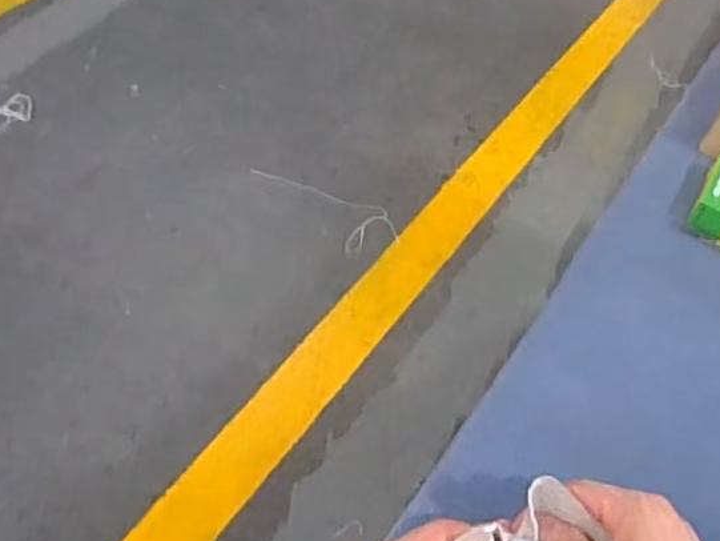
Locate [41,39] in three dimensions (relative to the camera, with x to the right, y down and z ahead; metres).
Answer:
(-0.781, -0.574, 1.811)

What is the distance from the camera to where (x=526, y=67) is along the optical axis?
6.119 feet

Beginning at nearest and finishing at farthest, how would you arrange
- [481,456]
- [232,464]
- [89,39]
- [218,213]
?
[481,456] < [232,464] < [218,213] < [89,39]

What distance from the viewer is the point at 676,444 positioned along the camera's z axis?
576mm

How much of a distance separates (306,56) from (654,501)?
1619 millimetres

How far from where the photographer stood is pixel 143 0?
6.268 feet

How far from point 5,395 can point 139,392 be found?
0.225m

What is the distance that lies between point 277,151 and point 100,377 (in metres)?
0.616

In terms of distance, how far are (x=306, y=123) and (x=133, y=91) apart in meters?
0.417

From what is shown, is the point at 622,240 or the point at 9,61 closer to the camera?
the point at 622,240

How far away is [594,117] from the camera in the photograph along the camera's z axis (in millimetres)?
1798

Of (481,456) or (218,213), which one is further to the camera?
(218,213)

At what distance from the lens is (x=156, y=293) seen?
4.935 ft

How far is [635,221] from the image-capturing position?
68.7 cm

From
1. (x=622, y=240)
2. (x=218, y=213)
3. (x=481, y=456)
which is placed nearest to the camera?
(x=481, y=456)

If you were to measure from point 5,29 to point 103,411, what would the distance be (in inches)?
41.17

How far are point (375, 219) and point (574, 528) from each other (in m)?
1.184

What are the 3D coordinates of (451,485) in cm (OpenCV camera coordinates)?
(6.7, 15.0, 56.9)

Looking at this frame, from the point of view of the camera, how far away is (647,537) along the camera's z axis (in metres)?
0.424

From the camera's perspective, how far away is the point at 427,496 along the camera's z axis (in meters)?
0.566

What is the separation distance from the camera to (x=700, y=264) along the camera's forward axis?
0.666 meters

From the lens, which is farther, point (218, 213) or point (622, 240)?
point (218, 213)

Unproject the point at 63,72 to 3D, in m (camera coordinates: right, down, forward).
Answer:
(-0.707, -0.479, 1.767)
